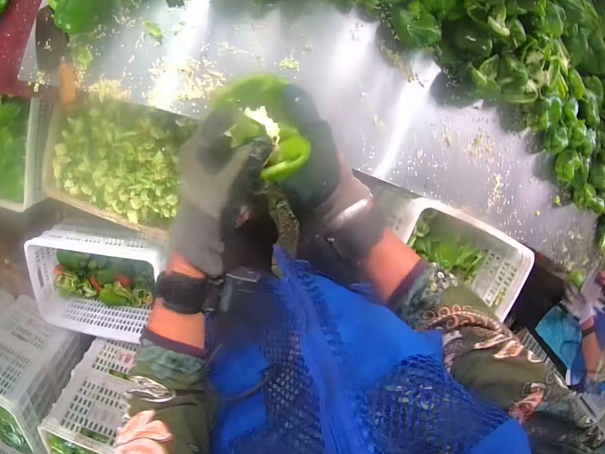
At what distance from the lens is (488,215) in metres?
0.659

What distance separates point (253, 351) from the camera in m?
0.314

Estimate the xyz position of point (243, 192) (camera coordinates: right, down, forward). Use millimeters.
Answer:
(-47, -28, 244)

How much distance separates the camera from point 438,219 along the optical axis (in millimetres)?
813

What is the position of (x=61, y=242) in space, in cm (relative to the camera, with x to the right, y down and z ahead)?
(-77.6, 6.6, 76.9)

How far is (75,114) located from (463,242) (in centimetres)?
120.6

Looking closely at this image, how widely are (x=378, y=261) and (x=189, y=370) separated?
21.7 centimetres

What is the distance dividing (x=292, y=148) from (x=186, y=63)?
1.090 ft

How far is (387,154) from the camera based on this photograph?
57.2 centimetres

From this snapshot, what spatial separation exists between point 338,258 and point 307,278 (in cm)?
5.3

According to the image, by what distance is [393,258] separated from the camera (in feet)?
0.969

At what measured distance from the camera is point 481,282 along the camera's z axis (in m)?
0.890

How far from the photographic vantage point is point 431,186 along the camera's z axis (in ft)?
2.016

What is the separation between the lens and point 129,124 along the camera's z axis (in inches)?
26.29

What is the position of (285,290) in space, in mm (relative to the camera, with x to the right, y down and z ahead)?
(-17, 66, 315)

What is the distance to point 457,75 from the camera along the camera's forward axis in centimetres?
54.6
